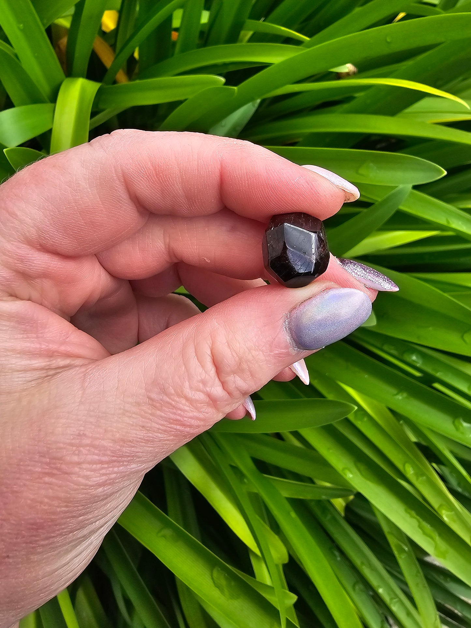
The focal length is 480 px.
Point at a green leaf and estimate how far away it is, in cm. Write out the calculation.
Position in the image: (365, 165)
Endpoints: (267, 147), (443, 175)
Apparent size = √((443 − 267)² + (175 − 147)²) = 178 px
Physical size ≈ 5.8 cm
Distance from the camera = focal length × physical size ÷ apparent size = 480 × 5.8 ÷ 178 = 15.6 cm
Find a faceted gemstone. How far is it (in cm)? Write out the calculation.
Position in the image: (295, 249)
Endpoints: (292, 213), (298, 287)
Apparent size = √((298 − 292)² + (287 − 213)²) = 74 px
Physical size ≈ 1.6 cm
Distance from the camera = focal length × physical size ÷ apparent size = 480 × 1.6 ÷ 74 = 10.4 cm
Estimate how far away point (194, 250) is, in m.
0.14
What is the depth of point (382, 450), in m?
0.17
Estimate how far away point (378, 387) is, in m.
0.16
